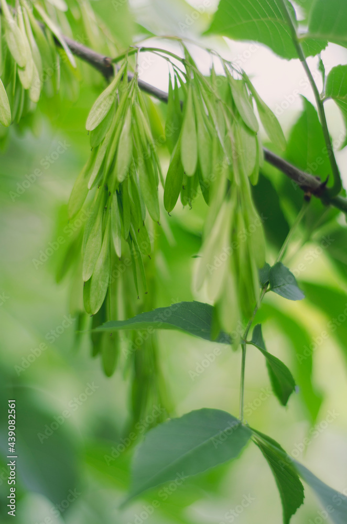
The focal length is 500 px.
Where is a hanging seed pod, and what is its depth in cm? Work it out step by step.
Location: (215, 252)
Edge pixels: (209, 296), (228, 199)
Span in the image = √((228 - 209)² + (296 - 199)²) = 99 px
Actual span ≈ 3.4 cm
Distance from the camera = focal length · actual span / span in the image = 500 · 3.4 / 99 = 17.2 cm
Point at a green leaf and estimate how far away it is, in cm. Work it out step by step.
Location: (174, 320)
Edge pixels: (97, 328), (229, 336)
Span in the image = √((229 - 97)² + (336 - 328)²) = 132 px
Actual span ≈ 5.2 cm
Distance from the camera = focal length · actual span / span in the image = 500 · 5.2 / 132 = 19.7 cm
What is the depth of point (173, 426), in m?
0.17
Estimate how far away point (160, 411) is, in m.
0.28
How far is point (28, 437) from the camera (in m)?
0.28
